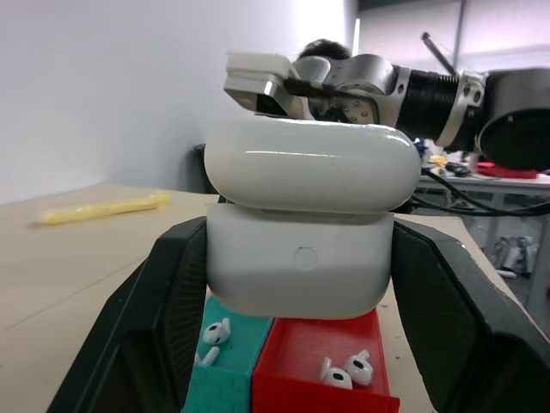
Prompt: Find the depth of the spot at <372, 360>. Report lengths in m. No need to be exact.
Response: 0.23 meters

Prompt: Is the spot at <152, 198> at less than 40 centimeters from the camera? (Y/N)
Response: N

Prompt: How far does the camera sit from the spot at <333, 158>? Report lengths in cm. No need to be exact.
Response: 8 centimeters

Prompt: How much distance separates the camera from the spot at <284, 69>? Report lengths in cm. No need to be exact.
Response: 23 centimeters

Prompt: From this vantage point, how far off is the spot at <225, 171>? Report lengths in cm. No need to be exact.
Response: 8 centimeters

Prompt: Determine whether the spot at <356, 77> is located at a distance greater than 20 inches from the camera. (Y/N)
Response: N

